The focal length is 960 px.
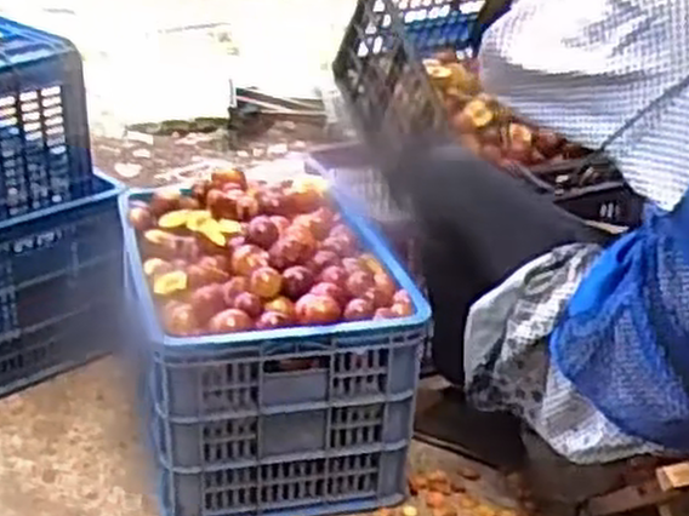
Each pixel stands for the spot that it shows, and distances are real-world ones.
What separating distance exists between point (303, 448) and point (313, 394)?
0.088 metres

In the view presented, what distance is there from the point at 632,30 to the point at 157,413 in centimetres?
74.1

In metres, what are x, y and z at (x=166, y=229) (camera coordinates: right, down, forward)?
(-0.280, -0.045, 1.492)

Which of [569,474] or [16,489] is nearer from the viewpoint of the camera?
[16,489]

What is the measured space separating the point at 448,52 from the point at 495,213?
26.35 inches

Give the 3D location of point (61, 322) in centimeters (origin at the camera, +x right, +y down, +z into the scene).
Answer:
(-52.8, 12.0, 173.7)

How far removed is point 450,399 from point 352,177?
518 millimetres

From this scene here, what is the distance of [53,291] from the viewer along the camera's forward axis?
1726mm

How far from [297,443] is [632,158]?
567 mm

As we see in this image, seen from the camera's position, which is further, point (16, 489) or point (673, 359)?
point (16, 489)

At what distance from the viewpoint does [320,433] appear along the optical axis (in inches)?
51.35

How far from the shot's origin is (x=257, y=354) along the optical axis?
1.240 metres

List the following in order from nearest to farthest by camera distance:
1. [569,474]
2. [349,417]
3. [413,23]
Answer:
[349,417] < [569,474] < [413,23]

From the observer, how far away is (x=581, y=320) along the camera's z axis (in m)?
1.142

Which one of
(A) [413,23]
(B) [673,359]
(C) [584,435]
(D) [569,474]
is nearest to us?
(B) [673,359]

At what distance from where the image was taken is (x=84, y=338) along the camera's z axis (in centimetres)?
176.8

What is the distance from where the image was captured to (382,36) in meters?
1.820

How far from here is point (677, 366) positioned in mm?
1062

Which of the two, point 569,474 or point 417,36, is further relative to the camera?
point 417,36

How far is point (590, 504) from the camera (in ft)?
4.694

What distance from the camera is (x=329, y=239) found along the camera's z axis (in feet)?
4.860

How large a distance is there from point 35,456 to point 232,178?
57.5cm

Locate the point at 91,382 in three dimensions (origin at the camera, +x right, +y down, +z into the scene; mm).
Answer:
(-462, 227, 1702)
